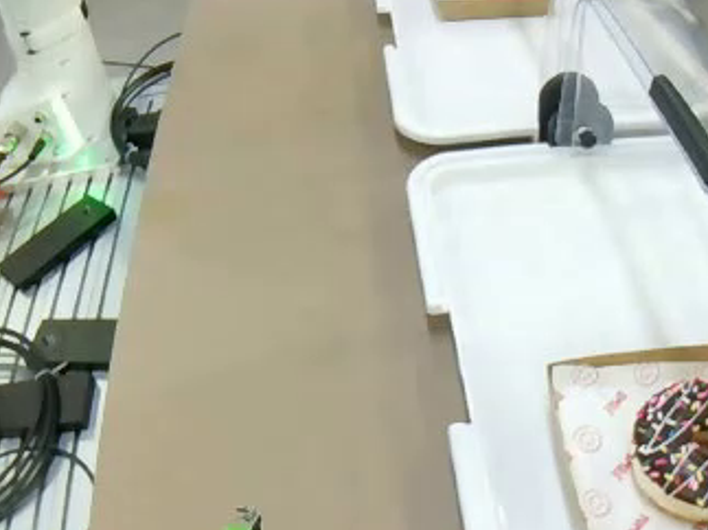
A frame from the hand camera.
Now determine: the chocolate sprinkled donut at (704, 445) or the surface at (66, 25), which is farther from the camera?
The surface at (66, 25) is more distant.
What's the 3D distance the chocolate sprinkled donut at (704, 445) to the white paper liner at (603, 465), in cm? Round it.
About 6 cm, straight-line.
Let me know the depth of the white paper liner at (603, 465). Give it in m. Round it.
That's 0.45 m.
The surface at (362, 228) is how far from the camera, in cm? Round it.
66 cm from the camera.
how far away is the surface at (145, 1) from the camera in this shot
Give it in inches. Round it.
It's 115 in away.
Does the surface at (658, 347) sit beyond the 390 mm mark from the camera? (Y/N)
Y
